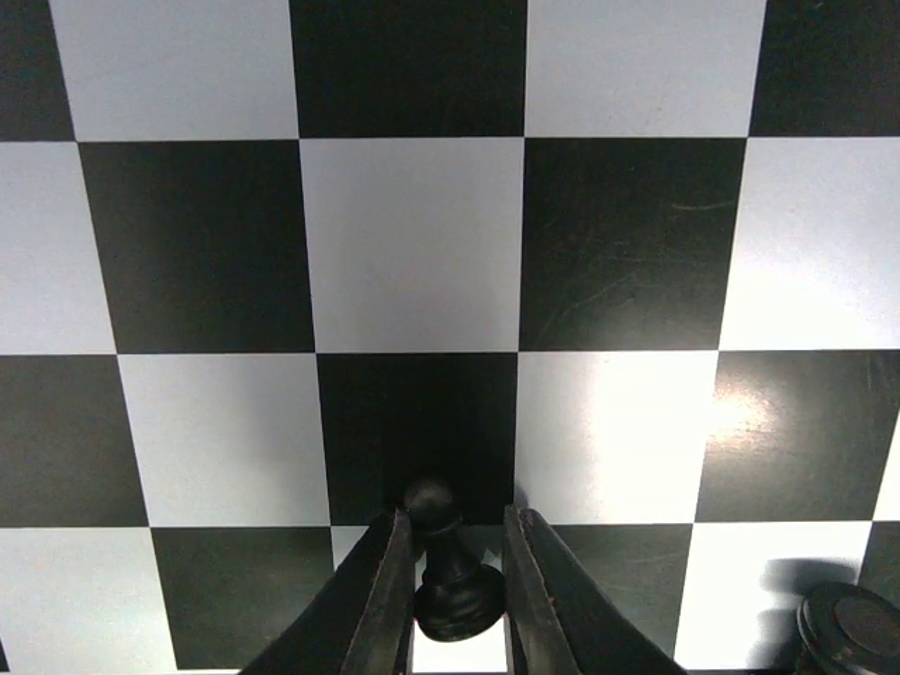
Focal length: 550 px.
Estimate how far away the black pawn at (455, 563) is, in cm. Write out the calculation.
Real size ≈ 2.4 cm
Opposite edges: (448, 490), (463, 640)
Apparent size = sqrt((463 - 448)^2 + (640 - 490)^2) = 151 px
Depth = focal length * real size / apparent size = 550 * 2.4 / 151 = 8.7 cm
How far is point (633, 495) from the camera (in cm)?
9.4
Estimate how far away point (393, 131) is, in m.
0.077
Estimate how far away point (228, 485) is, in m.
0.093
